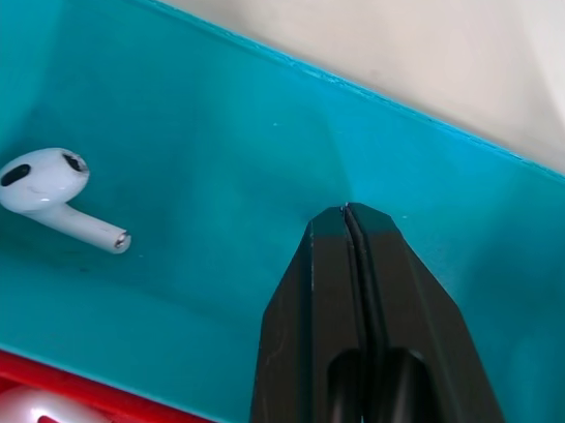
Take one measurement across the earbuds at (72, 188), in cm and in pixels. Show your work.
Physical span ≈ 1.9 cm
Edge pixels: (55, 229), (84, 160)
Span in the image = √((84 - 55)² + (229 - 160)²) = 75 px
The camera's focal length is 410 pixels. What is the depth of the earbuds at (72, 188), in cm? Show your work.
Depth = focal length × physical span / span in the image = 410 × 1.9 / 75 = 10.4 cm
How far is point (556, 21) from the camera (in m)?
0.116
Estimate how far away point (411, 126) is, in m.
0.116
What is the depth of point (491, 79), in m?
0.115
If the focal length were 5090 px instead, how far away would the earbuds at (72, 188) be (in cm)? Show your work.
Depth = focal length × physical span / span in the image = 5090 × 1.9 / 75 = 128.9 cm
